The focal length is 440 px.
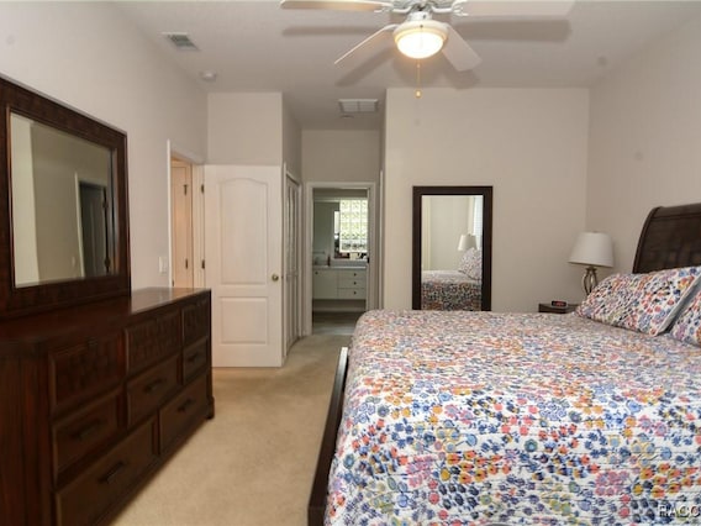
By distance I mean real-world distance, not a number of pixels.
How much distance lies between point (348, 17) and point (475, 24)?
2.89 ft

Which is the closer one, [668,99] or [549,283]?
[668,99]

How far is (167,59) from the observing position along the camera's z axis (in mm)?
3501

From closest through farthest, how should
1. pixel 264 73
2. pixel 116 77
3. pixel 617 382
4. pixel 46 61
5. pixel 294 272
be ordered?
pixel 617 382 → pixel 46 61 → pixel 116 77 → pixel 264 73 → pixel 294 272

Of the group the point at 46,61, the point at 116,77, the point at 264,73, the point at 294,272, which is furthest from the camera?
the point at 294,272

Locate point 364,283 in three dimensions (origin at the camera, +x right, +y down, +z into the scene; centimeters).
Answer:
(27, 38, 822)

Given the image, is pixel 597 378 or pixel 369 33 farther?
pixel 369 33

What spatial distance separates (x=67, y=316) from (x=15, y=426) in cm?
58

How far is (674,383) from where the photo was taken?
1544 mm

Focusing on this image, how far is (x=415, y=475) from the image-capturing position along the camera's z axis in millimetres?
1383

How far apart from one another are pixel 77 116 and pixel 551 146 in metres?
3.94

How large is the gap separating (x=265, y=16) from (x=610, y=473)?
308 cm

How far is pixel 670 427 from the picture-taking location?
4.52 feet

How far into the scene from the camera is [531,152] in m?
4.27

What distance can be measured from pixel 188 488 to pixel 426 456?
1.55 m

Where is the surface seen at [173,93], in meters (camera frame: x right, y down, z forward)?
(-1.46, -1.40, 3.62)

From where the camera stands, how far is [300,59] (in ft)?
11.8

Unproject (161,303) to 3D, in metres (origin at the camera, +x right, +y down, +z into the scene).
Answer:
(-1.06, 0.22, 2.45)

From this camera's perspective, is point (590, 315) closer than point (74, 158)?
No

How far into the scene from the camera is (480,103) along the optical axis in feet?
14.0

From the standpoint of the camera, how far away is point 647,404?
1416mm

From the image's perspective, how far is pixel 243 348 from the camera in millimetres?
4486

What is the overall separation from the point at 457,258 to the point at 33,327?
3502 millimetres
